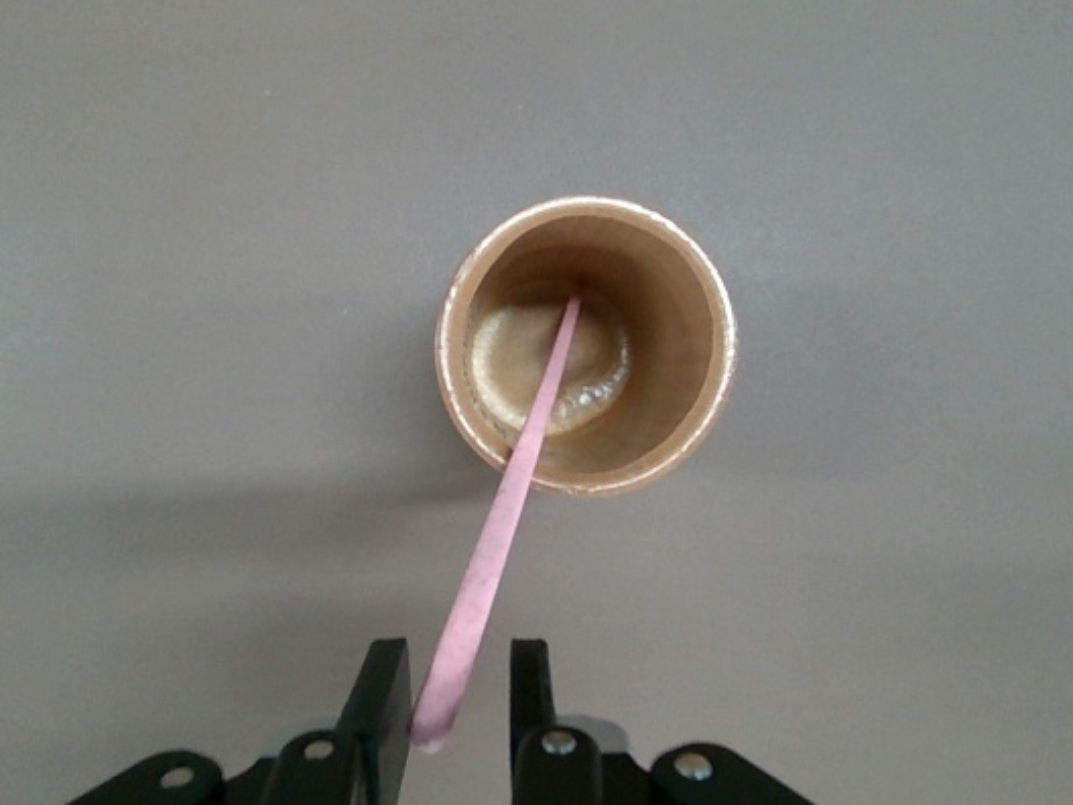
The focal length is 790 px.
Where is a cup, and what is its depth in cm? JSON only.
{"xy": [653, 354], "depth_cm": 27.2}
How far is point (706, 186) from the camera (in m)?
0.327
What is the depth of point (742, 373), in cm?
33.1
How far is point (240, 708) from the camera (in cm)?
33.2
